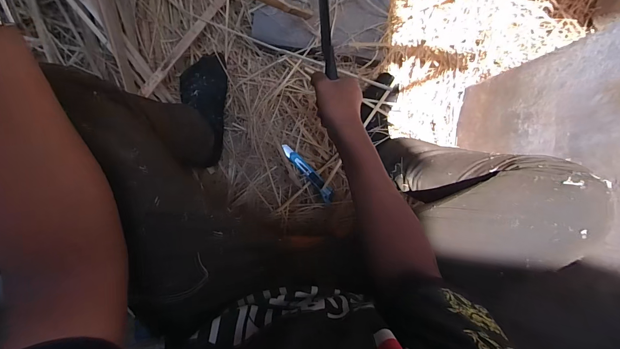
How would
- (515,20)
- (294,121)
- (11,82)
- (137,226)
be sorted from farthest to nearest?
(515,20)
(294,121)
(137,226)
(11,82)

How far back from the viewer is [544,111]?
0.568m

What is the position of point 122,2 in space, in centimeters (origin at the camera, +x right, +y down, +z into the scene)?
(-40.4, -36.9, 68.7)

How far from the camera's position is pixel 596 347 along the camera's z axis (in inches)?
16.70

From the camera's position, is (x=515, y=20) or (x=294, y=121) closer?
(x=294, y=121)

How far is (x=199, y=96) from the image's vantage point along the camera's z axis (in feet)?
2.192

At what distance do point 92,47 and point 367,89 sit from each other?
590 mm

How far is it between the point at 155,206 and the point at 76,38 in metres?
0.562

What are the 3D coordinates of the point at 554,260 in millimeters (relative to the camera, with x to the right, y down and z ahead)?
(304, 107, 398)

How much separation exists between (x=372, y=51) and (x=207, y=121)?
361 mm

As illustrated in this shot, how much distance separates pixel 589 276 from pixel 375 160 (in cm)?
34.6

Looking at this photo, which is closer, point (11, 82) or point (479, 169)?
point (11, 82)

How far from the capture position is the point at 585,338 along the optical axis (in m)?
0.435

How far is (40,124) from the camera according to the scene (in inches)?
8.29

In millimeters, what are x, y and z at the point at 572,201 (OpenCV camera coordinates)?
(312, 32, 381)

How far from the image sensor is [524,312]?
49.0 centimetres

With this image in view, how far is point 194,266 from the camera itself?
369mm

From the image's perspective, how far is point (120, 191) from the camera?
0.304 m

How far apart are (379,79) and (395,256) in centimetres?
45.0

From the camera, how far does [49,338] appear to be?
21.6 cm

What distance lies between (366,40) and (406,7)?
150mm

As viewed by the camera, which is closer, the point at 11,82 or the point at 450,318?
the point at 11,82

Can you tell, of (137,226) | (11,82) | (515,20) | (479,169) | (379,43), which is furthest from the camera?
(515,20)
